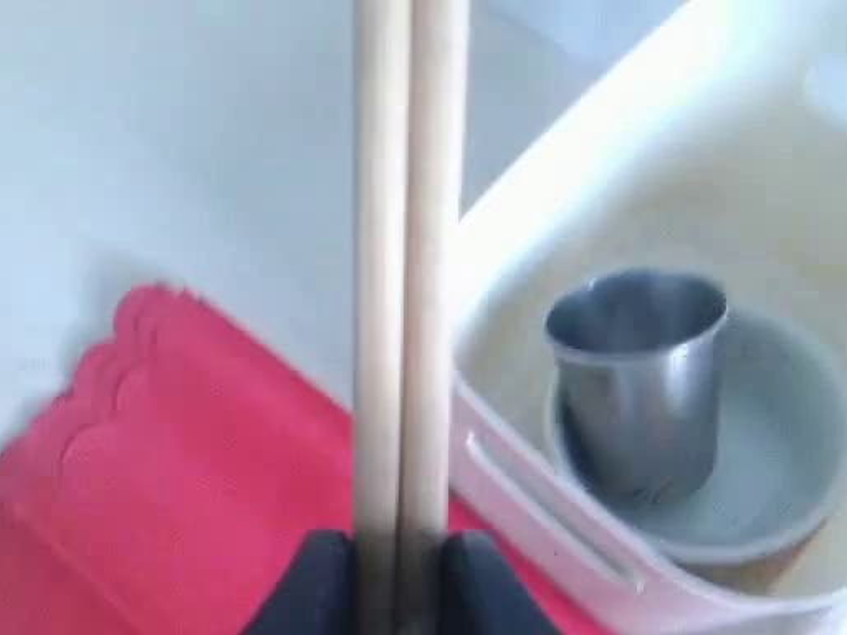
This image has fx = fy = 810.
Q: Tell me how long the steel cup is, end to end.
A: 10.5cm
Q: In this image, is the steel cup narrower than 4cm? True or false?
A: false
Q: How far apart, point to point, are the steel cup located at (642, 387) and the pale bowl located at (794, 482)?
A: 9.5cm
